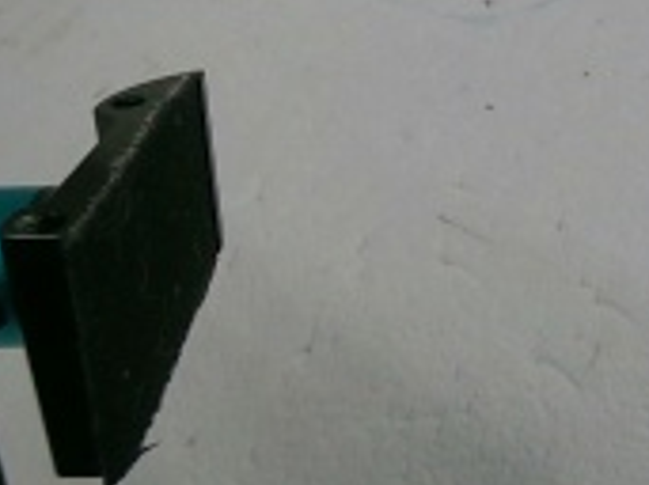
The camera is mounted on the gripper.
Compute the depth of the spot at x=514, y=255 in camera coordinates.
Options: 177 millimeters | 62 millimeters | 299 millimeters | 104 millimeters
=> 177 millimeters
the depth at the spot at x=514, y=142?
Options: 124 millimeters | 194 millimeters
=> 194 millimeters
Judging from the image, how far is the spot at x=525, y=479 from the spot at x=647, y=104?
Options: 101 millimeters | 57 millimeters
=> 101 millimeters
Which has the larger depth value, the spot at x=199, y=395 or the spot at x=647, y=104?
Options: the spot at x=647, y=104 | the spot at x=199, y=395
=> the spot at x=647, y=104
